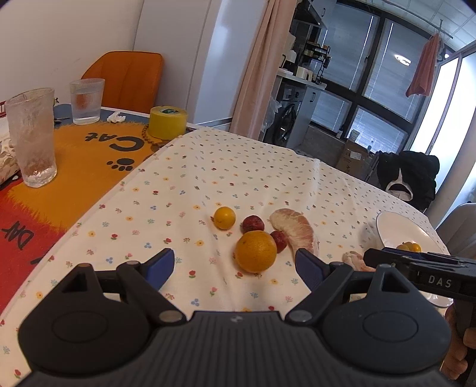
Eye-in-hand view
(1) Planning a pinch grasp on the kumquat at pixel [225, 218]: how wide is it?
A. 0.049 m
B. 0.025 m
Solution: B. 0.025 m
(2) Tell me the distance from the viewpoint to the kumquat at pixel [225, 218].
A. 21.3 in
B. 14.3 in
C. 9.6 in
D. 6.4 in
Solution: C. 9.6 in
